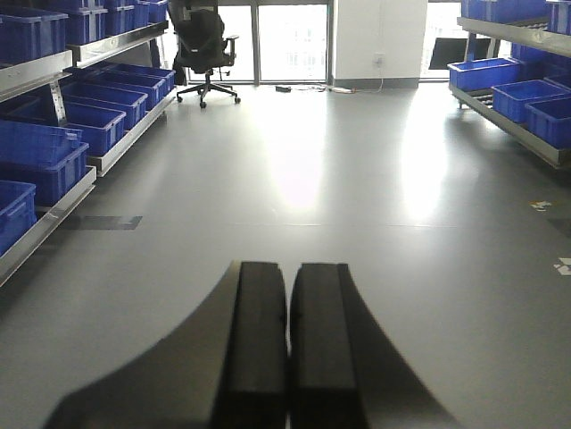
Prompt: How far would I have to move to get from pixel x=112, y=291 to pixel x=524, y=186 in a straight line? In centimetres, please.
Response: 216.8

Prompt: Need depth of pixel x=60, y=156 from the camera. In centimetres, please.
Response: 173.8

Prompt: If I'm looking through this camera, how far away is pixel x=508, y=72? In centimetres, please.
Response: 394.2

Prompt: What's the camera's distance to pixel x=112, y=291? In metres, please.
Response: 1.595

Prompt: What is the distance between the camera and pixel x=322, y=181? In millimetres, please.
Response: 2544

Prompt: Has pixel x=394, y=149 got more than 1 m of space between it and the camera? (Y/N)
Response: Y.

